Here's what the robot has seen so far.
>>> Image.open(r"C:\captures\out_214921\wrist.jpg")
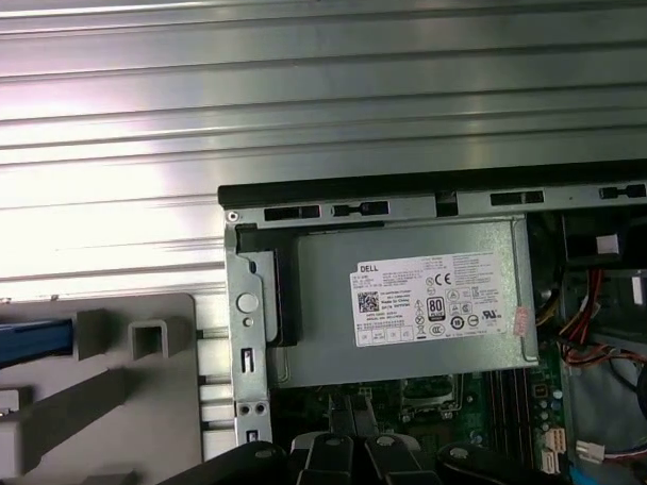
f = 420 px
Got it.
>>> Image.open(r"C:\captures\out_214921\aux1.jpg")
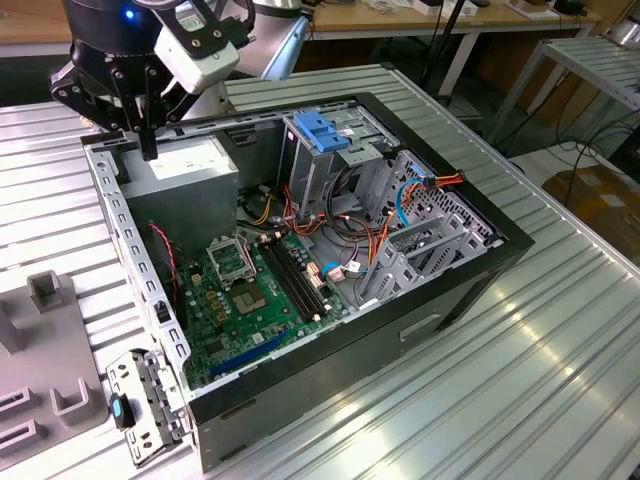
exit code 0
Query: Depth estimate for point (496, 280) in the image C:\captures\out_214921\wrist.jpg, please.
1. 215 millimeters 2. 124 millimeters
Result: 1
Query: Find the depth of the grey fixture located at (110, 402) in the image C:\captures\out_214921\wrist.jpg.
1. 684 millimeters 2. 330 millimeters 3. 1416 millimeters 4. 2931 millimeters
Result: 2
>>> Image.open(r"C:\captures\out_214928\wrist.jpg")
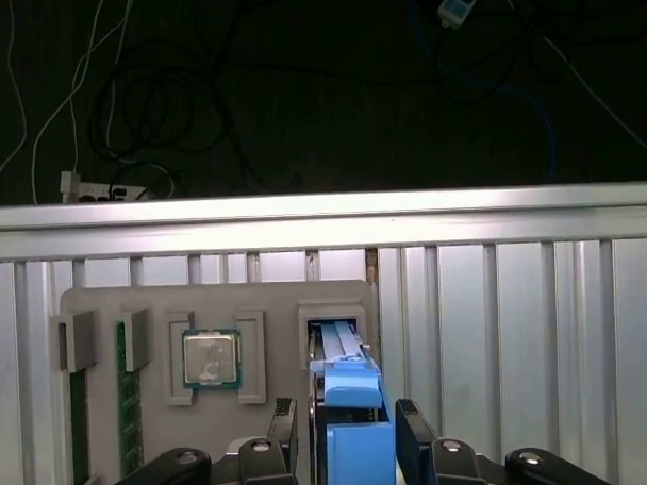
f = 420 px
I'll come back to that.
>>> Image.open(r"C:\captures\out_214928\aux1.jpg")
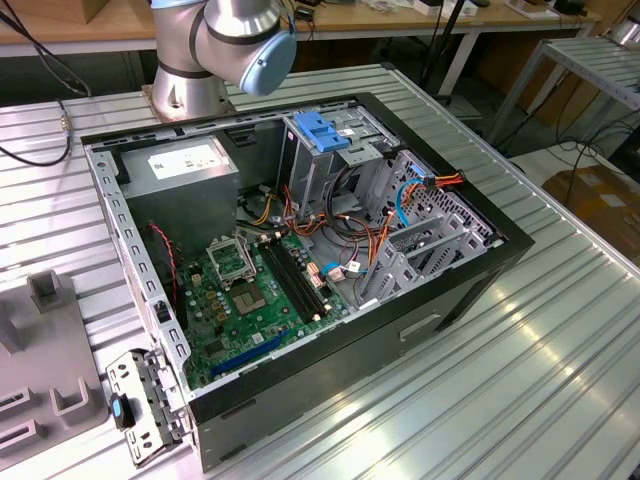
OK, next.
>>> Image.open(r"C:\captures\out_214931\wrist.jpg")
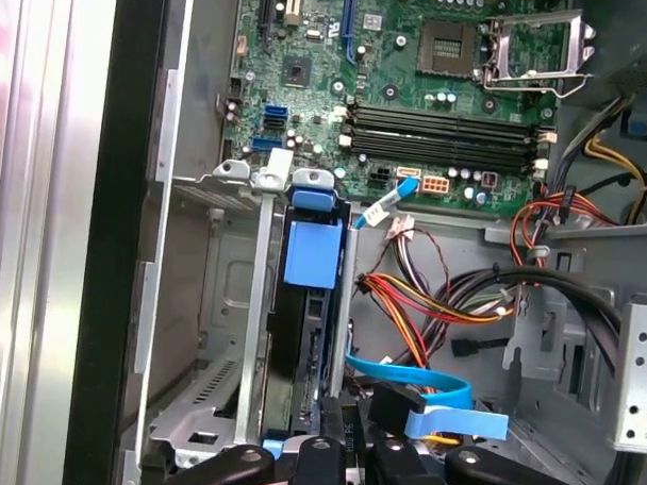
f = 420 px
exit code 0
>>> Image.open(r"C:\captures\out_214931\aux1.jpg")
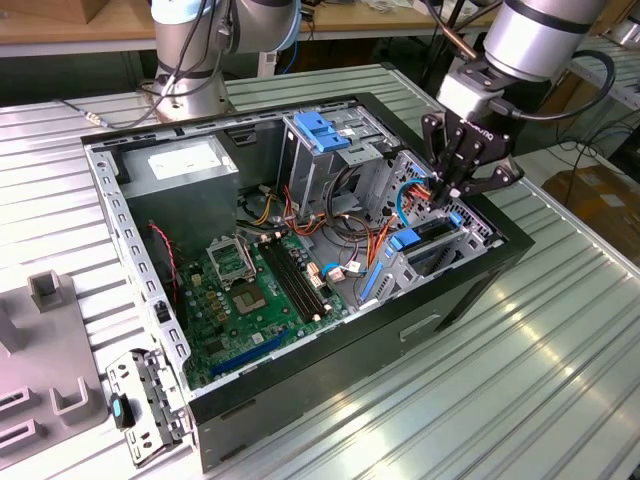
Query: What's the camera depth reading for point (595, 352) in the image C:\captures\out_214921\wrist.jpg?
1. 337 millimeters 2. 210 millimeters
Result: 1
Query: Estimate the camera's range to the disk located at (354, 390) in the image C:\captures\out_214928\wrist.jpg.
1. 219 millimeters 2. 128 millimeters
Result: 2
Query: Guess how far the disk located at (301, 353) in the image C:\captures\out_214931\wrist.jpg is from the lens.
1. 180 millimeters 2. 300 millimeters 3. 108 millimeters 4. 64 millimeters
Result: 1
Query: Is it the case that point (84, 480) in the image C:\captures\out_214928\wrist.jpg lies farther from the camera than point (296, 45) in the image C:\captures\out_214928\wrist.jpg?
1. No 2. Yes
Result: 1
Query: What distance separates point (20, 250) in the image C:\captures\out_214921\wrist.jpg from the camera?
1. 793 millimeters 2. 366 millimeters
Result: 2
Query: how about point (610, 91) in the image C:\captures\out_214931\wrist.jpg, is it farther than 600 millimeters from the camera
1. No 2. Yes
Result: 1
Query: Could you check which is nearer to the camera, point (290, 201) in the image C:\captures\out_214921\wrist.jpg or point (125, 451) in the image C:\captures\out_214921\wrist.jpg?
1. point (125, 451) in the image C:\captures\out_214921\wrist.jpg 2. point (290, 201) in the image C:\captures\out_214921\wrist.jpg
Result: 2
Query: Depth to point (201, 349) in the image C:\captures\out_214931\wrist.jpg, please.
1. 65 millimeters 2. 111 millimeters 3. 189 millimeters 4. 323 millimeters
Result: 4
